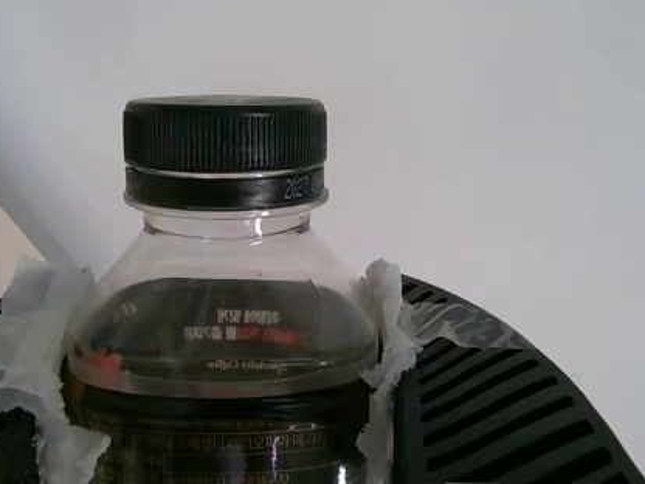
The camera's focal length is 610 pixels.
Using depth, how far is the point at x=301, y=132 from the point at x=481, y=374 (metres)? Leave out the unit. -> 0.049
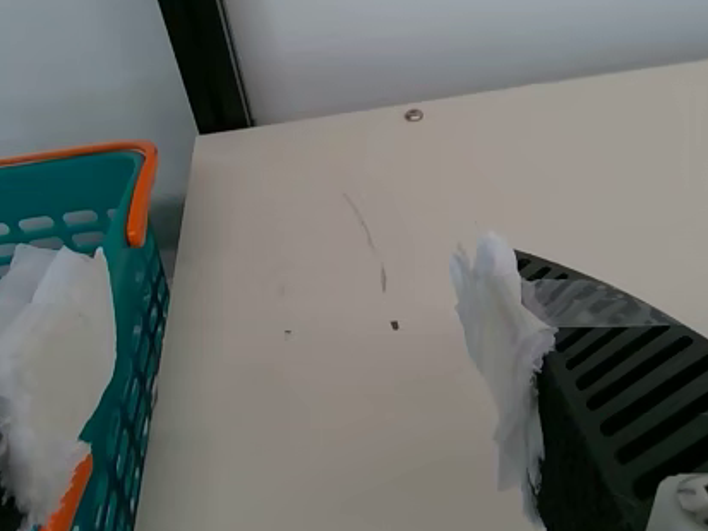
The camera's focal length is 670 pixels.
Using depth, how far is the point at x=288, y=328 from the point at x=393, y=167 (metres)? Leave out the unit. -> 0.139
